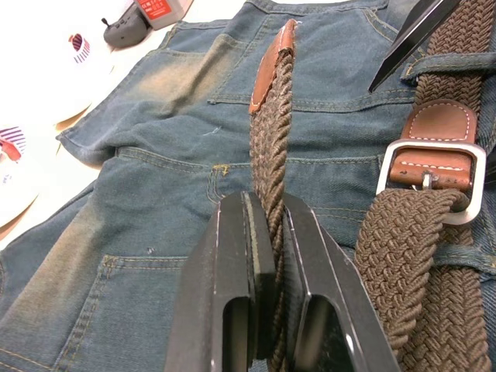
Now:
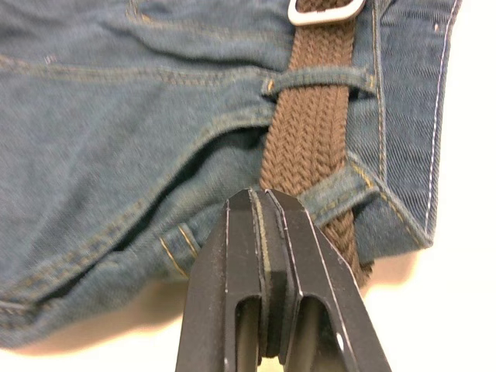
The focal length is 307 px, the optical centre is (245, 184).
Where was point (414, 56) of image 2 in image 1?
out of view
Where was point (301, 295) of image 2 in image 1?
on the gripper
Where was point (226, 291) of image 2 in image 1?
on the gripper
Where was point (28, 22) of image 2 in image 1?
[129, 214]
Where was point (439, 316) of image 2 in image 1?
out of view
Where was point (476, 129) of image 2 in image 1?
out of view
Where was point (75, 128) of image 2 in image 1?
hidden
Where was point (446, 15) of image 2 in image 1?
out of view
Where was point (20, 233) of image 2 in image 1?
out of view
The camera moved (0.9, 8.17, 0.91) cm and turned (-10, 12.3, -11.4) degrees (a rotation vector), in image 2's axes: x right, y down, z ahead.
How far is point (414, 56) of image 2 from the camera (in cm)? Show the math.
Same point in image 1: out of view, so can't triangulate
Depth ≈ 16.8 cm
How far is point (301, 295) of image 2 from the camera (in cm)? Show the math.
Same point in image 1: it moves with the camera, so can't triangulate
Depth ≈ 5.5 cm
